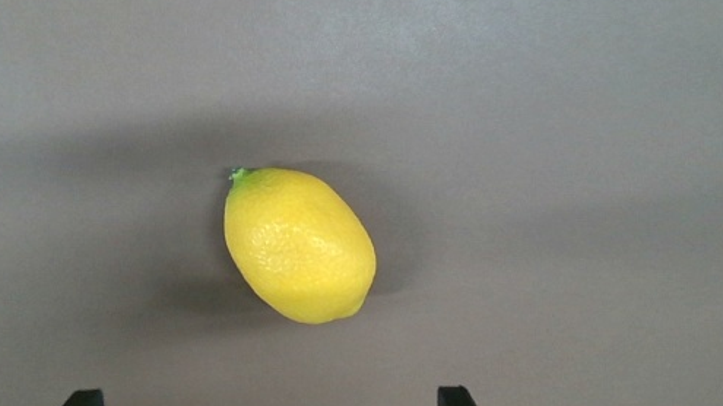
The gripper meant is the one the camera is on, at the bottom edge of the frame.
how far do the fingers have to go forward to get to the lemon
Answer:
About 4.5 in
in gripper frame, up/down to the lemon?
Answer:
Up: 0.8 in
